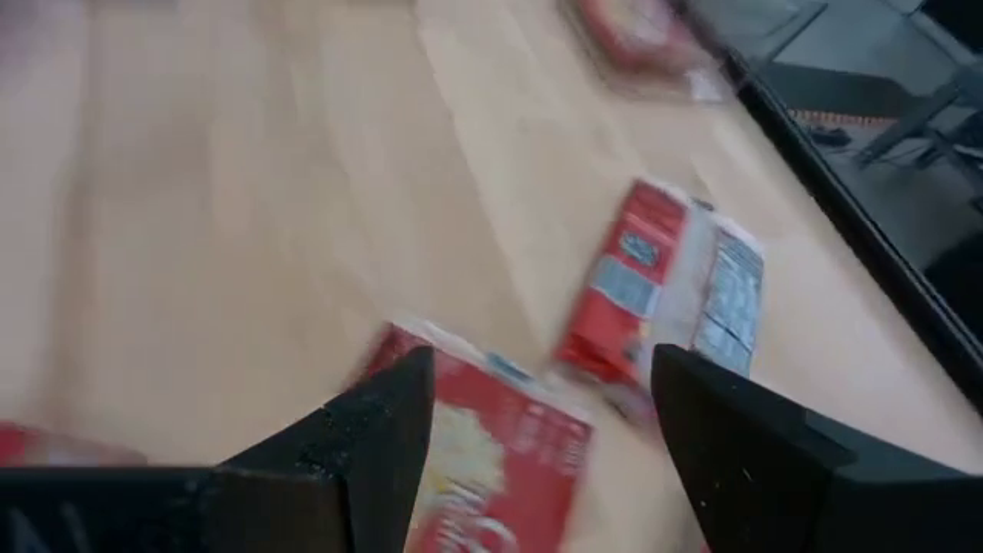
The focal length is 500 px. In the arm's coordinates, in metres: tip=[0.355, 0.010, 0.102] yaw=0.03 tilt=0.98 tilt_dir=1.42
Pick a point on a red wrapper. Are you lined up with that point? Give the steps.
Red wrapper: at (510, 438)
Where the gripper would land if it went straight down: (453, 472)
Gap right in the picture: about 0.023 m
Gap up in the picture: about 0.014 m
Picture right, in the arm's axes = (cos(yaw), sin(yaw)) = (cos(0.03), sin(0.03)) = (1.000, 0.030)
Picture up, in the arm's axes = (-sin(yaw), cos(yaw)) = (-0.030, 1.000)
Move = gap right * picture right + gap up * picture up = 0.023 * (1.000, 0.030) + 0.014 * (-0.030, 1.000) = (0.023, 0.015) m
New position = tip + move = (0.355, 0.010) + (0.023, 0.015) = (0.378, 0.025) m
Distance to move = sqrt(0.023^2 + 0.015^2) = 0.027 m
Lined up (within 0.02 m)? 0.027 >= 0.02, so no
